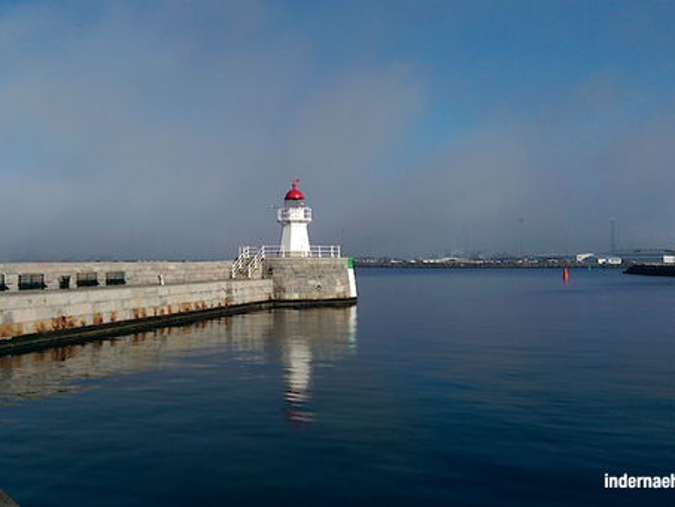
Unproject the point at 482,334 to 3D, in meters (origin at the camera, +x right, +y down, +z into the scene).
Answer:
(5.10, 2.90, 21.39)

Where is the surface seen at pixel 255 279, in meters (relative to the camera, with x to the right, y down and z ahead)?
(-4.30, 1.37, 30.05)

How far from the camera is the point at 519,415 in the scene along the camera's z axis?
9726mm

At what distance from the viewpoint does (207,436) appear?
8193mm

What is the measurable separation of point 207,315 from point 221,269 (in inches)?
208

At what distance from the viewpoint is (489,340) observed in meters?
19.7

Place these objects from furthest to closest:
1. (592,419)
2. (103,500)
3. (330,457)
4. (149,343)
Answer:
(149,343), (592,419), (330,457), (103,500)

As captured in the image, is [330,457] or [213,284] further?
[213,284]

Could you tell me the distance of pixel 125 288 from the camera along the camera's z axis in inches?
812

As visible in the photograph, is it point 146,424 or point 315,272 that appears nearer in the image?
point 146,424

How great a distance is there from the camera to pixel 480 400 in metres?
10.7

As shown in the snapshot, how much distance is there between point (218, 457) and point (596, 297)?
1668 inches

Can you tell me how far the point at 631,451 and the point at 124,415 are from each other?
24.1 feet

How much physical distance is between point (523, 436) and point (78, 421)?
6.62 m

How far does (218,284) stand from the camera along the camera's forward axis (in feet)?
88.0

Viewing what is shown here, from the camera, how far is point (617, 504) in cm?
641

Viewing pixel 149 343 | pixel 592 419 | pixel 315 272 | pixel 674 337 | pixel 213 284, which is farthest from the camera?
pixel 315 272

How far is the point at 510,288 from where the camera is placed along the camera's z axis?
61454 mm

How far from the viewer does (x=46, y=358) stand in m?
14.3

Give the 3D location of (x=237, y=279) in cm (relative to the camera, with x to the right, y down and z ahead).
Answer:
(-515, 135, 2951)

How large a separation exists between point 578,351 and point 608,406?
730cm

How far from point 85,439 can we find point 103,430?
1.46 feet
